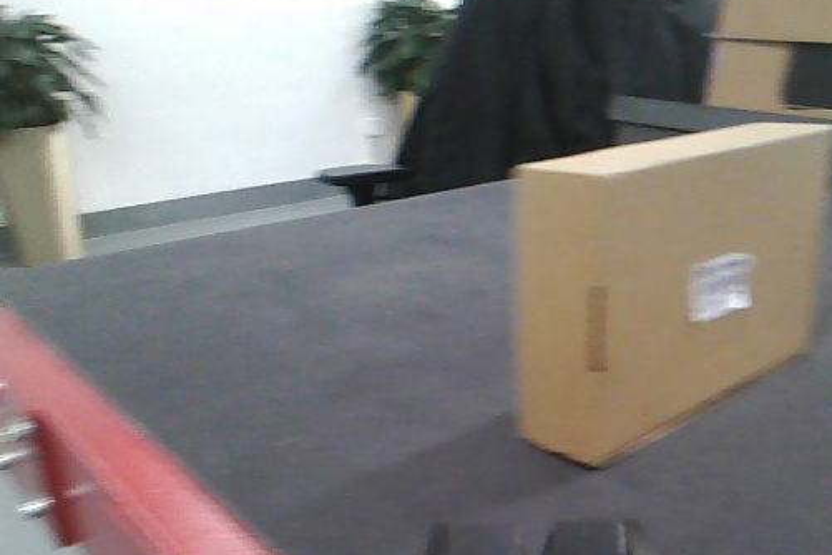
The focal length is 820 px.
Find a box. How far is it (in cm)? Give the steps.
Position in the image: (670, 253)
Edge pixels: (673, 425), (677, 138)
Apparent span = √((677 − 673)² + (425 − 138)²) = 287 px
Physical span ≈ 16.6 cm
Distance = focal length × physical span / apparent span = 820 × 16.6 / 287 = 47.4 cm
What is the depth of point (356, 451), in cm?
47.0
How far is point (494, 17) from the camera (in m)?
1.594
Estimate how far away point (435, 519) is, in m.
0.410
